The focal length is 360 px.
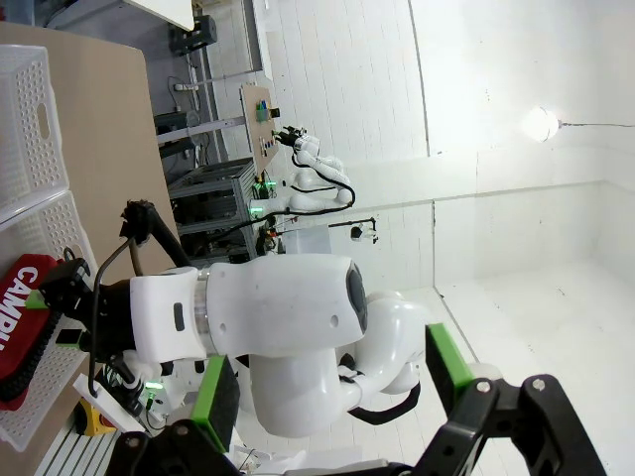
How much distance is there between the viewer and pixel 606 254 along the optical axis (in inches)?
170.00

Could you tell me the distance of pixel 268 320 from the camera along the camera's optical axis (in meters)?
0.28

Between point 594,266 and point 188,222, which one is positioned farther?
point 594,266

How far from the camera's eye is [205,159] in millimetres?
3865

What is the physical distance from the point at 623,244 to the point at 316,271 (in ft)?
18.82

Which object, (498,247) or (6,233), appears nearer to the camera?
(6,233)

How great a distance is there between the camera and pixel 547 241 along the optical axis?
14.957ft

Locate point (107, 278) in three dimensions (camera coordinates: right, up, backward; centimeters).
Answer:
(-39.7, -6.5, -60.0)

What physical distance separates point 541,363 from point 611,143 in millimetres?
3438

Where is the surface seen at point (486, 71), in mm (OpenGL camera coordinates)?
(2064, 2103, -3735)

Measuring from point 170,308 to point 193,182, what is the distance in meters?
2.48

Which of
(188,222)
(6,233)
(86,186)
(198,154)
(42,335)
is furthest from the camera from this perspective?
(198,154)

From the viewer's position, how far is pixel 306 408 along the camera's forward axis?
0.34 metres

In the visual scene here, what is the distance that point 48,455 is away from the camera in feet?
1.44

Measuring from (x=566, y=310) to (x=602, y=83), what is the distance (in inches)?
127.22

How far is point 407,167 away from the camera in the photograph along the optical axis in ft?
14.10

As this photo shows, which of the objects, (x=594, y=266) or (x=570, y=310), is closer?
(x=570, y=310)

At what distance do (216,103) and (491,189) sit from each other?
3.67m

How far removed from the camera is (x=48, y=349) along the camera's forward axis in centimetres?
40.3

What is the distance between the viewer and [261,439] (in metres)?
2.94

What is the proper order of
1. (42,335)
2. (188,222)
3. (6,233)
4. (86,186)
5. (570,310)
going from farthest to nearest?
(570,310)
(188,222)
(86,186)
(6,233)
(42,335)

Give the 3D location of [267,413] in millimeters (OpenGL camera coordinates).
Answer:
(-53, -176, -345)

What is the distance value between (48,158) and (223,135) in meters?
4.09
